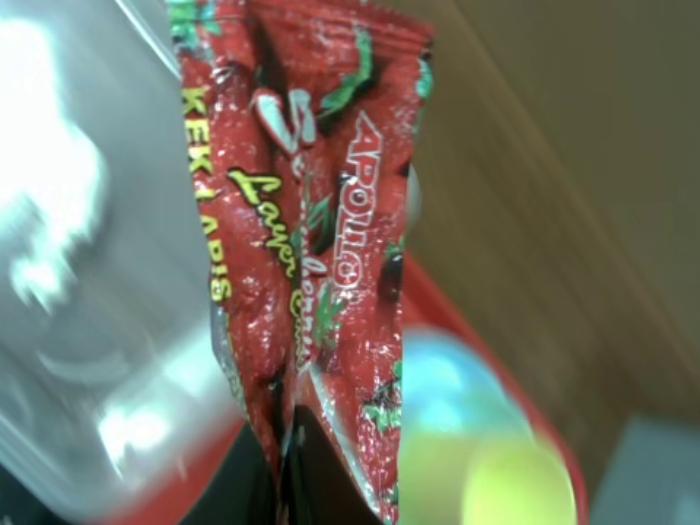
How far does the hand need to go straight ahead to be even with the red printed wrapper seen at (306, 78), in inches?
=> 0.7 inches
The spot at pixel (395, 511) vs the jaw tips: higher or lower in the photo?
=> lower
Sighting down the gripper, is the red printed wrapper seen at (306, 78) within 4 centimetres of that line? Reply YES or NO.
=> NO
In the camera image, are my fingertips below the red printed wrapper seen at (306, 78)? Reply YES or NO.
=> YES
